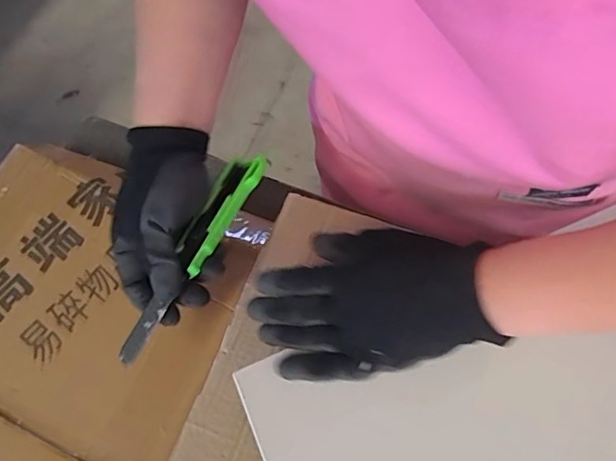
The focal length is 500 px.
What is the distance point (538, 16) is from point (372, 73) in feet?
0.362

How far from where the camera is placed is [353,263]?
0.332m

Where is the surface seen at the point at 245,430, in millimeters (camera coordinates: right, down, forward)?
(-49, 156, 390)

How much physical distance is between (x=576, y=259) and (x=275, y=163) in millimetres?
1118

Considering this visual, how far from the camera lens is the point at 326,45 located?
26.4 centimetres

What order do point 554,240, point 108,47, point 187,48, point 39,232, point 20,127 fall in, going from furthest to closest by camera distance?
point 108,47, point 20,127, point 39,232, point 187,48, point 554,240

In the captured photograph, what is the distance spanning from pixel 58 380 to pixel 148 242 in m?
0.157

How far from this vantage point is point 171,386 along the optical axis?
1.344 feet

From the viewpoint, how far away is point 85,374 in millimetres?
418

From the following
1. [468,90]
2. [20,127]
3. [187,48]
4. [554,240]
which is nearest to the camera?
[468,90]

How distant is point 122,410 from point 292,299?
17.9 centimetres

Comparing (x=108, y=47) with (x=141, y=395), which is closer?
(x=141, y=395)

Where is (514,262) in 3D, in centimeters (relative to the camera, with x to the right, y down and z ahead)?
(12.2, 1.9, 30.2)

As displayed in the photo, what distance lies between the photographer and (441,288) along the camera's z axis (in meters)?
0.309

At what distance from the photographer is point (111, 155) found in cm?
55.1

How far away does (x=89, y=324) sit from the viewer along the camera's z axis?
1.419 feet

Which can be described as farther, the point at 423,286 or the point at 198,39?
the point at 198,39

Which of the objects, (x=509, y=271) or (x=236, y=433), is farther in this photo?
(x=236, y=433)

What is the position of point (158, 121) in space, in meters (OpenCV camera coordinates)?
(-0.112, -0.081, 0.375)

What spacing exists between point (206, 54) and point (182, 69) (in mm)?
22

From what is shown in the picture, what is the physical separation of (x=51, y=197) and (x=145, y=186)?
17.4cm

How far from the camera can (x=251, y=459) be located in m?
0.383

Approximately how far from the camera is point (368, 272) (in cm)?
32.6
